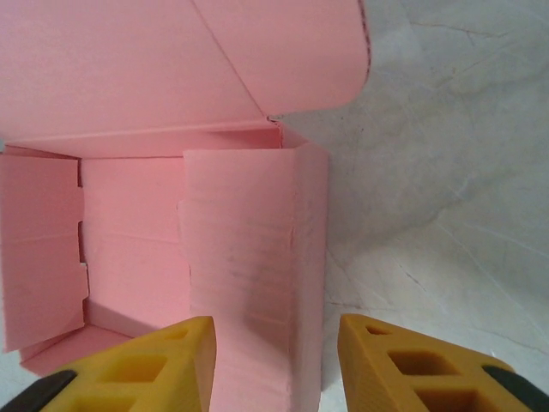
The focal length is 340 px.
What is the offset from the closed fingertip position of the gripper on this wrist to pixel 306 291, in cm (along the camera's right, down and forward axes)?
(1.0, -0.9, 1.3)

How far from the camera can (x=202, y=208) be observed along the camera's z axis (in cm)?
10.4

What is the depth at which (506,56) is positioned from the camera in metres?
0.10

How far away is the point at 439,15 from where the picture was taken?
4.24 inches

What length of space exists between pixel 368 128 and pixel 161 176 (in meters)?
0.10

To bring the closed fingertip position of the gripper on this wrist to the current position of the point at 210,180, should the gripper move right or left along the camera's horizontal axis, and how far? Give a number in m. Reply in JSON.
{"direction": "left", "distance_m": 0.020}

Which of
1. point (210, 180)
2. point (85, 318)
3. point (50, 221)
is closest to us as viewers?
point (210, 180)

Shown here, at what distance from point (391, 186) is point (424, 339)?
0.06 m

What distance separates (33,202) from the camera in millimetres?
172

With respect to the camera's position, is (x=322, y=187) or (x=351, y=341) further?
(x=322, y=187)

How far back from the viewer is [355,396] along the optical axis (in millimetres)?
76

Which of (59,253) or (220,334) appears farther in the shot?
(59,253)

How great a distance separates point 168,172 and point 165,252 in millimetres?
40

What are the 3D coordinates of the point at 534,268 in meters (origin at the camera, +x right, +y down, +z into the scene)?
(0.082, 0.019, 0.103)

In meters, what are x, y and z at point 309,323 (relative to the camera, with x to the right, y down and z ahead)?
(0.013, 0.038, 0.111)

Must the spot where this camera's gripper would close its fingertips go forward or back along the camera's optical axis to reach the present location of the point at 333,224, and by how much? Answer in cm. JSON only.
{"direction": "forward", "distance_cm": 3.8}

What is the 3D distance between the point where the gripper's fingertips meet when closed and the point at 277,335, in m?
0.005

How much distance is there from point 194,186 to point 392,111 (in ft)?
0.24

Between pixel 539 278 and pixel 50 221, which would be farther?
pixel 50 221

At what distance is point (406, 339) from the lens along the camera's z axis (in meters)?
0.07

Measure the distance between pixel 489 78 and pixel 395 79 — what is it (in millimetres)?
28

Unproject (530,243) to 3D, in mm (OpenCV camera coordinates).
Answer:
(80, 11, 103)

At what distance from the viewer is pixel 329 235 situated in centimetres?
13.2

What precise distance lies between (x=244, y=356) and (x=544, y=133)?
112mm

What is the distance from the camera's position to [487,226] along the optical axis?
108mm

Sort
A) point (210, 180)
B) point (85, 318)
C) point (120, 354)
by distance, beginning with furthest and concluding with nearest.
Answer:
point (85, 318), point (210, 180), point (120, 354)

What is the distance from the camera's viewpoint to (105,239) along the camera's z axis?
7.42 inches
